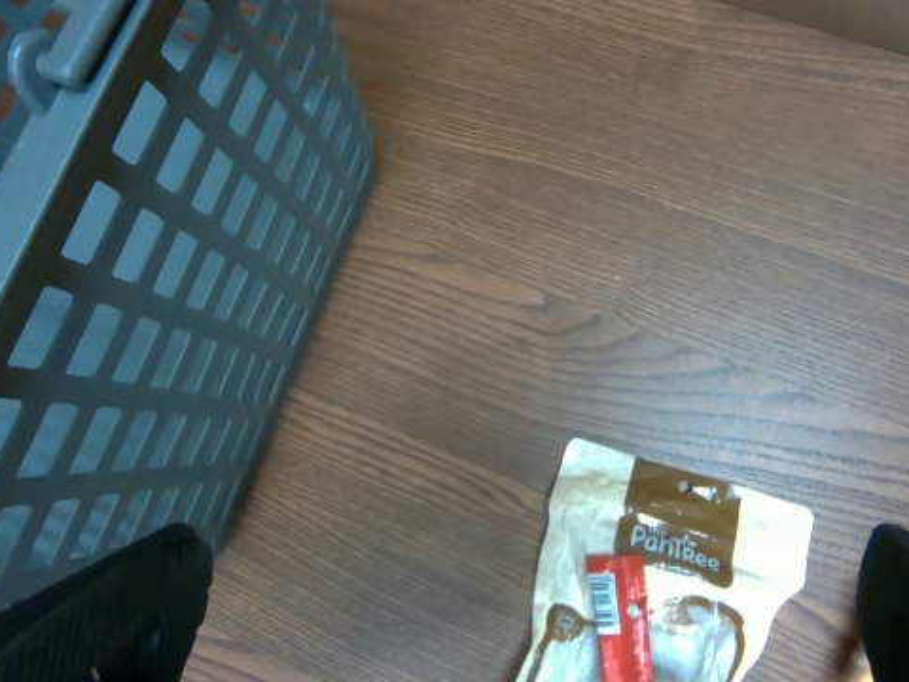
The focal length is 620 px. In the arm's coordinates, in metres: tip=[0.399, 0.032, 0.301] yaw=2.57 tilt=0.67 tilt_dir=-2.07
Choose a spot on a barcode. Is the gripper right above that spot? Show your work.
Barcode: pixel (603, 586)
Going straight down, the gripper lands at: (546, 494)
Error right in the picture ≈ 0.033 m
Error up in the picture ≈ -0.051 m
Picture right, in the arm's axes = (cos(yaw), sin(yaw)) = (cos(2.57), sin(2.57)) = (-0.841, 0.541)
Picture up, in the arm's axes = (-sin(yaw), cos(yaw)) = (-0.541, -0.841)
Move = error right · picture right + error up · picture up = 0.033 · (-0.841, 0.541) + (-0.051) · (-0.541, -0.841) = (0.000, 0.061) m
Target = tip + move = (0.399, 0.032) + (0.000, 0.061) = (0.399, 0.093) m
Length of the move = √(0.000² + 0.061²) = 0.061 m
Lined up (within 0.02 m)? 0.061 ≥ 0.02, so no
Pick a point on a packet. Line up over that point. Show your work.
Packet: pixel (716, 537)
Going straight down, the gripper lands at: (546, 494)
Error right in the picture ≈ 0.103 m
Error up in the picture ≈ -0.024 m
Picture right, in the arm's axes = (cos(yaw), sin(yaw)) = (cos(2.57), sin(2.57)) = (-0.841, 0.541)
Picture up, in the arm's axes = (-sin(yaw), cos(yaw)) = (-0.541, -0.841)
Move = error right · picture right + error up · picture up = 0.103 · (-0.841, 0.541) + (-0.024) · (-0.541, -0.841) = (-0.074, 0.076) m
Target = tip + move = (0.399, 0.032) + (-0.074, 0.076) = (0.325, 0.108) m
Length of the move = √((-0.074)² + 0.076²) = 0.106 m
Already lined up (within 0.02 m)? 0.106 ≥ 0.02, so no
